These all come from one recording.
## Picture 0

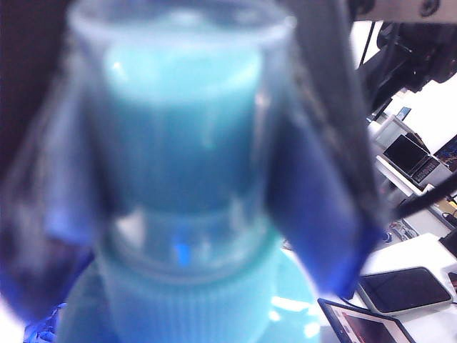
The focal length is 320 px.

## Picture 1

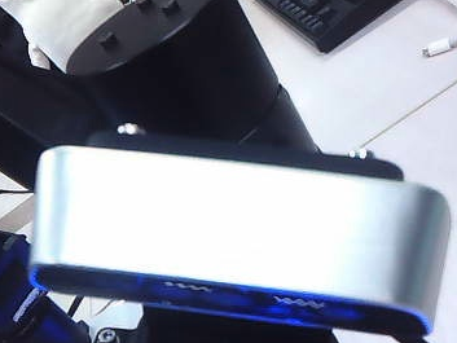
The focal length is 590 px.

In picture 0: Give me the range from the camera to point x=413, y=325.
21 inches
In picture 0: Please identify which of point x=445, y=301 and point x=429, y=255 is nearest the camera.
point x=445, y=301
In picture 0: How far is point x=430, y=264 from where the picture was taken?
27 inches
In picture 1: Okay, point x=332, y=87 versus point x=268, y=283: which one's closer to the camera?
point x=268, y=283
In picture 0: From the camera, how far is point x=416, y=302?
23 inches
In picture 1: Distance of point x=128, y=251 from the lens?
4 inches
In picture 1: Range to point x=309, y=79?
27 inches
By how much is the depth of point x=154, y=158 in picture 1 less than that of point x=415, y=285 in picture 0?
21 inches
